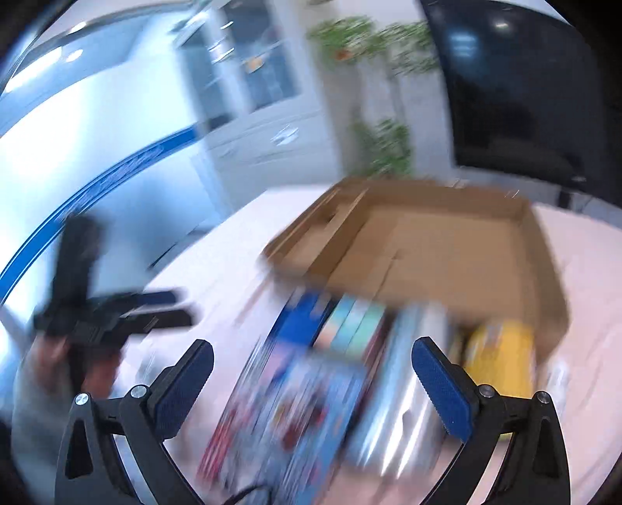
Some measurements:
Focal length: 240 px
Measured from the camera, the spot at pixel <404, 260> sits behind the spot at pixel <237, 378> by 9.5 centimetres.
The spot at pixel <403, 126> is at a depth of 100.8 centimetres.
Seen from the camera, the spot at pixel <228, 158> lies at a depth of 132.7 centimetres.
